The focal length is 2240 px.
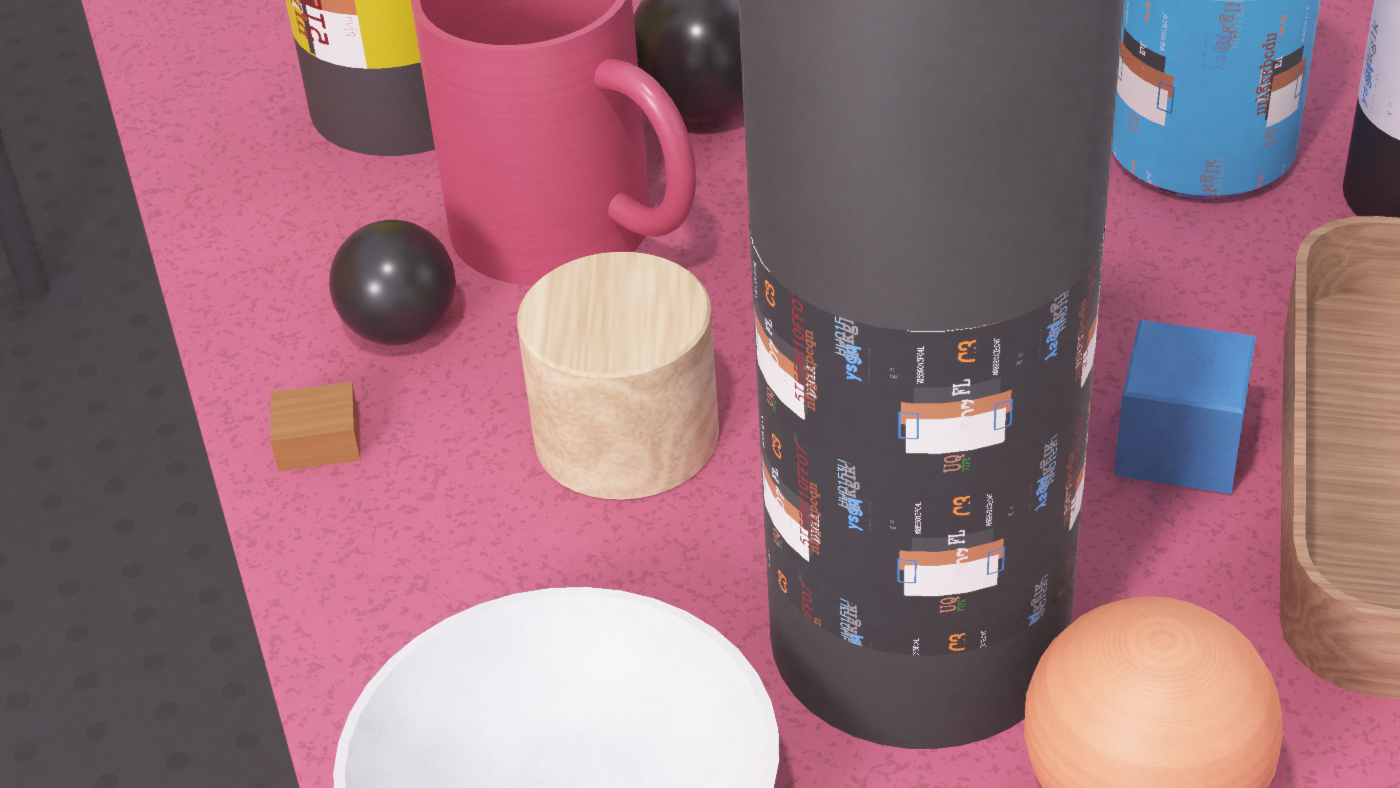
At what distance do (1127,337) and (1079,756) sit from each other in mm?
223

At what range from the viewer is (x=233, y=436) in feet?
2.428

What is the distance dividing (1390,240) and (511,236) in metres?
0.297

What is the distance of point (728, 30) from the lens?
818 mm

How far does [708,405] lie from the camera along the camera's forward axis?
0.705 meters

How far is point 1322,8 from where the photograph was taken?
0.892m

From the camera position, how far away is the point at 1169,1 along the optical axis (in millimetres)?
753

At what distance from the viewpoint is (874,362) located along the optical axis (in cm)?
53.4

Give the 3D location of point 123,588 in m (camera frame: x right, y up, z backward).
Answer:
(-0.437, -0.148, -1.696)

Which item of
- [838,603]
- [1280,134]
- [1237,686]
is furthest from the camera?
[1280,134]

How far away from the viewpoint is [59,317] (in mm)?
1941

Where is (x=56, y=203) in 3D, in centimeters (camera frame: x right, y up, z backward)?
(-59.4, 17.6, -206.4)

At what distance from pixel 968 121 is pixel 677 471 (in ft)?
0.807

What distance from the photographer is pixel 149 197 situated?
0.841 meters

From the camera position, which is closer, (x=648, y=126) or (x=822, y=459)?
(x=822, y=459)

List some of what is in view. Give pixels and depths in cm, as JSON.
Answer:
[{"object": "ball", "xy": [1152, 702], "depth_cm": 55.7}, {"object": "mug", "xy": [546, 132], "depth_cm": 74.6}]

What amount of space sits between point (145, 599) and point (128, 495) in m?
0.118

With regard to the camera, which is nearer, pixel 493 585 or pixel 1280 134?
pixel 493 585
